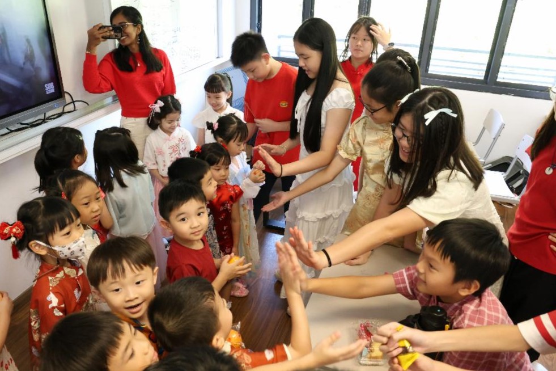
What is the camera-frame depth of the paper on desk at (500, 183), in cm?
293.0
